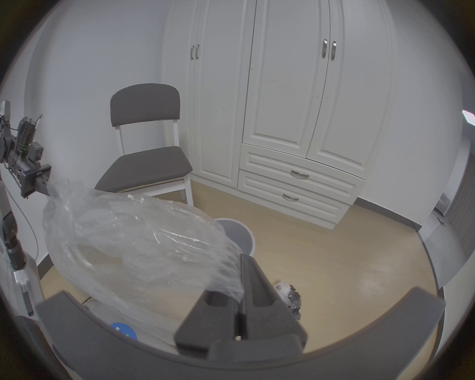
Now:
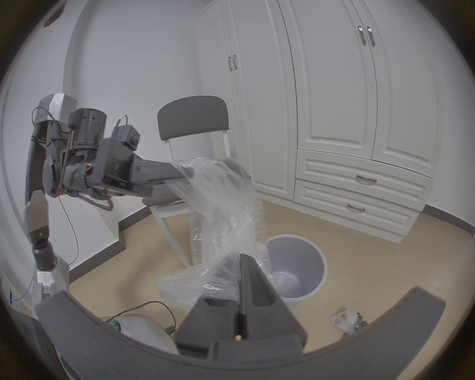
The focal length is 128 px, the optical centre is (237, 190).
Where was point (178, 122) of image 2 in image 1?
[130, 109]
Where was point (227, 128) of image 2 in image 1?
[177, 117]
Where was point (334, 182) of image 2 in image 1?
[272, 175]
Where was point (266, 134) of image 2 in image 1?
[215, 126]
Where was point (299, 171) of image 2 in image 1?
[242, 163]
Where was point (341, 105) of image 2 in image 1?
[285, 108]
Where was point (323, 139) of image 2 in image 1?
[265, 137]
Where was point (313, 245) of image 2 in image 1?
[245, 227]
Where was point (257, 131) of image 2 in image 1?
[208, 122]
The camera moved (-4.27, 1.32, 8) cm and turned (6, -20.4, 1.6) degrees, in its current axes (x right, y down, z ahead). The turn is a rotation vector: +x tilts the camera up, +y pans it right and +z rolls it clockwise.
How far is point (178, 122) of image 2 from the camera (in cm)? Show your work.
In image 1: (130, 109)
Lens distortion: too large to triangulate
Estimated depth ≈ 59.4 cm
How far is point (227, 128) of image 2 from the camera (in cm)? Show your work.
In image 1: (177, 117)
Lens distortion: too large to triangulate
Estimated depth ≈ 67.1 cm
